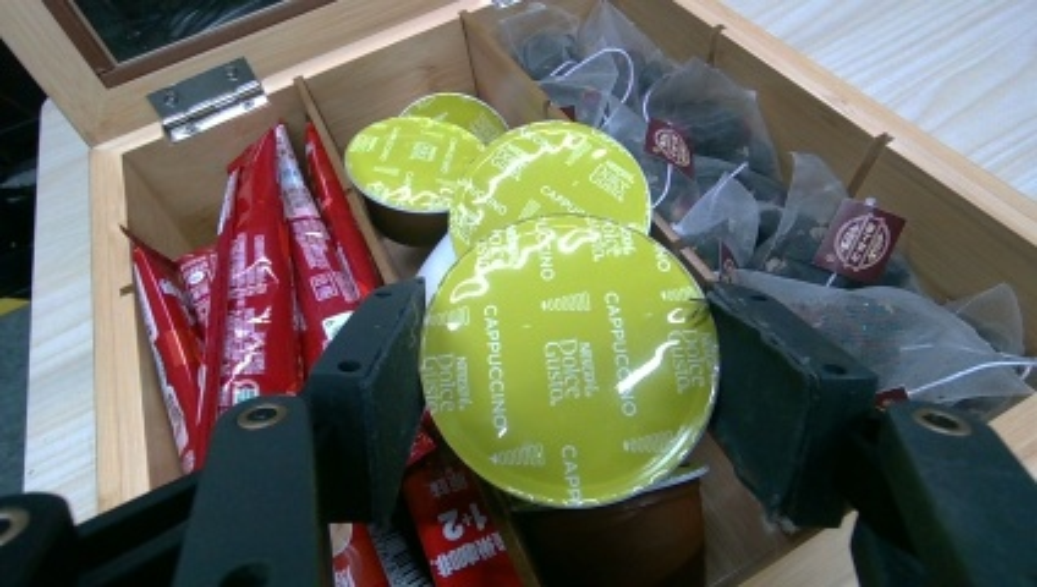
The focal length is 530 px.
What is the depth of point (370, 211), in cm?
18.4
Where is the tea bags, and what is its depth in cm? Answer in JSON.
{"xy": [727, 182], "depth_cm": 15.6}
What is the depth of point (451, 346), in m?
0.09
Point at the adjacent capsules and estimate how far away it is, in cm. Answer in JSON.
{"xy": [551, 172], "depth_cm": 14.3}
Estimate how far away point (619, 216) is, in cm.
13.7
